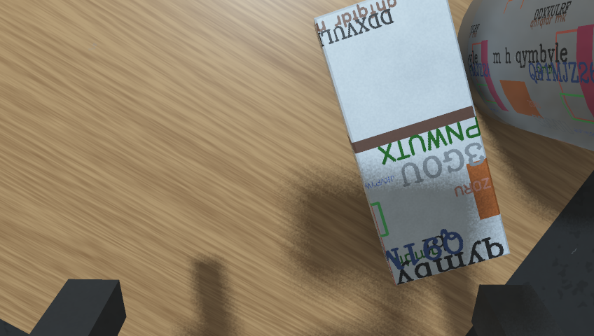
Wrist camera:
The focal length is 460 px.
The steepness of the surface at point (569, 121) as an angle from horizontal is 90°.
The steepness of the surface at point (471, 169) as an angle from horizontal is 0°.
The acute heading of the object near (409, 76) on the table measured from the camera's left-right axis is 72°.
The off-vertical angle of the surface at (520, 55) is 0°.
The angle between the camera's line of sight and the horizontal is 77°.
